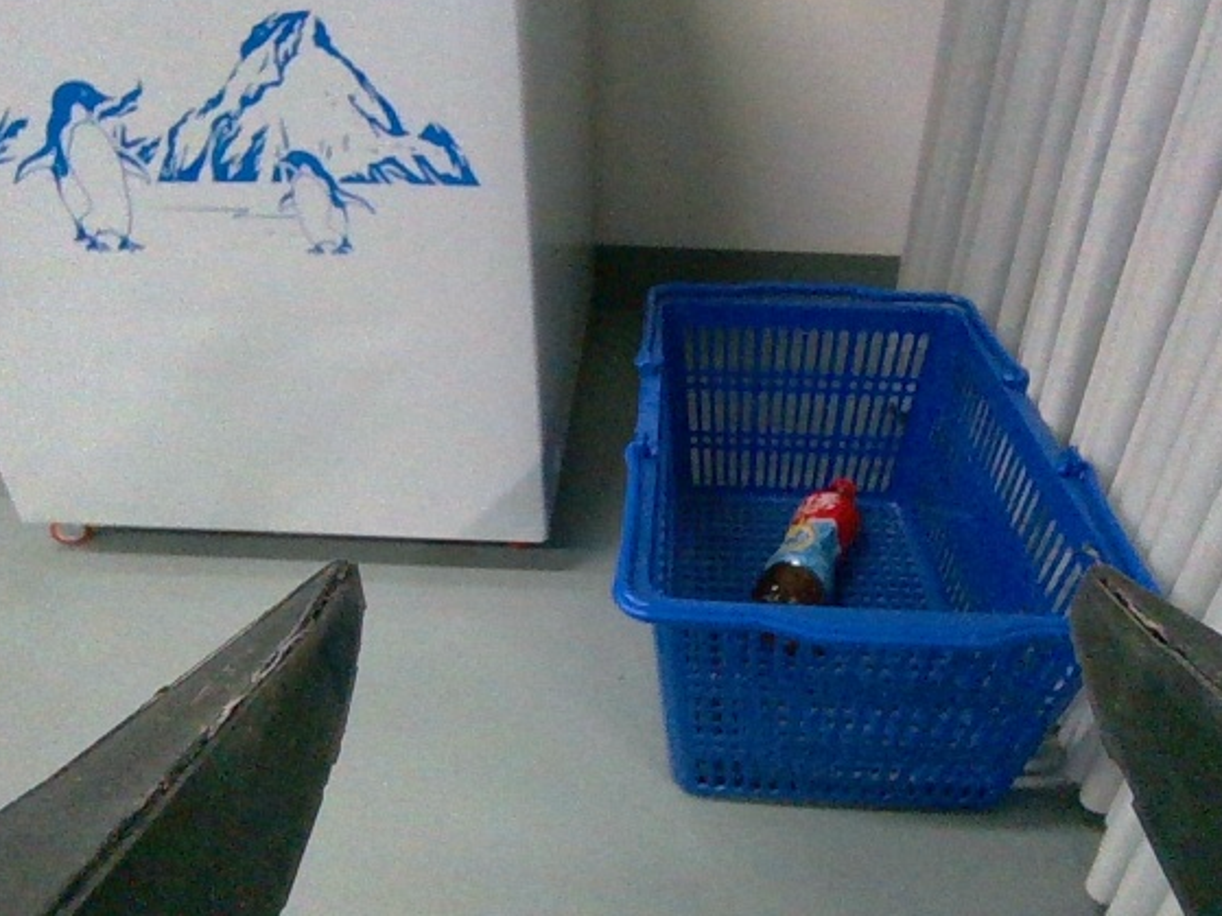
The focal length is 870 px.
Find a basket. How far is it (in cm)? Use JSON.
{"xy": [858, 722], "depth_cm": 59.9}
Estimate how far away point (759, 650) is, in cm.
55.9
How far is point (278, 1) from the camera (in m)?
0.570
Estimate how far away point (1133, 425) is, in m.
0.574
